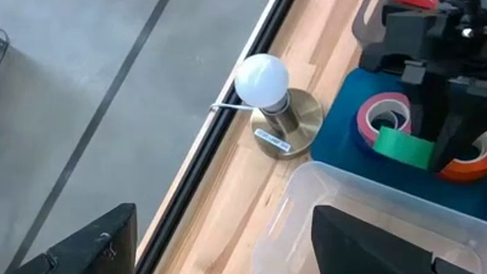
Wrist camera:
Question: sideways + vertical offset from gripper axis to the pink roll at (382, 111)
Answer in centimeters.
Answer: To center the pink roll at (382, 111) on the tool axis, the gripper moves 20.3 cm to the right and 4.3 cm down.

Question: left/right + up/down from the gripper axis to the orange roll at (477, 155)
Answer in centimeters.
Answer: It's 27.1 cm to the right and 7.1 cm down.

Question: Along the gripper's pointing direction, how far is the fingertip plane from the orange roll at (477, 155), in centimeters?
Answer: Something like 26.7 cm.

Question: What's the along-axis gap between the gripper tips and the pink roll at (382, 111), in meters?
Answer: 0.337 m along the approach axis.

